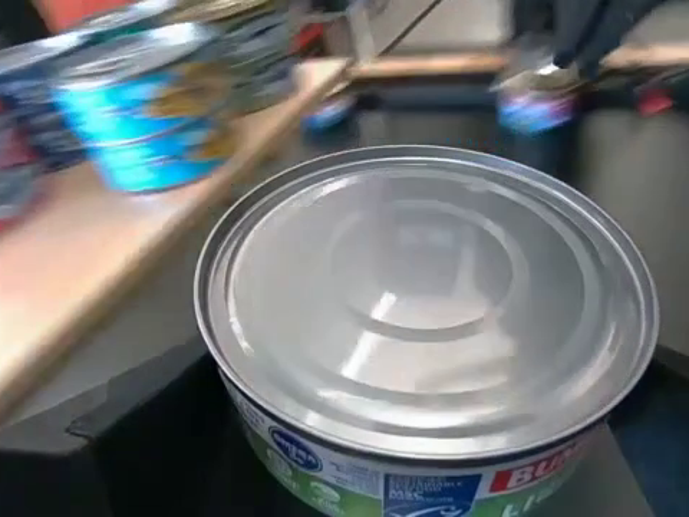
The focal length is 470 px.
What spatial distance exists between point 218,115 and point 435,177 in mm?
206

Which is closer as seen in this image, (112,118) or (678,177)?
(112,118)

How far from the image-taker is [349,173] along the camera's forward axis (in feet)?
0.363

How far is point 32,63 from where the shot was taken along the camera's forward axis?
289 mm

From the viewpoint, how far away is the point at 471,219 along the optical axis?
3.85 inches

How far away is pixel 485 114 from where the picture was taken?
569 millimetres

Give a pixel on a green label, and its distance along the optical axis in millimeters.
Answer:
[327, 496], 81 millimeters

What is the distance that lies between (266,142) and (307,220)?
221 mm

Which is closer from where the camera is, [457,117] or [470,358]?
[470,358]

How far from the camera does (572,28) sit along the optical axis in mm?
504

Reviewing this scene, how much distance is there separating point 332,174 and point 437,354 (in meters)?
0.052

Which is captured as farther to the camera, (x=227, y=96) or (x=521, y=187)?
(x=227, y=96)

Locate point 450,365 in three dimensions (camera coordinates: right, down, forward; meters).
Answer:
(0.018, 0.018, 0.077)

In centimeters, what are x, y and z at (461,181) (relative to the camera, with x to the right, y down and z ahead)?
(2.7, -1.8, 10.6)

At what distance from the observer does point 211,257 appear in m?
0.094

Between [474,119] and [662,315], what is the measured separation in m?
0.341

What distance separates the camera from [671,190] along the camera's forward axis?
39.0 centimetres

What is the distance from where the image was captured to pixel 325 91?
372 mm
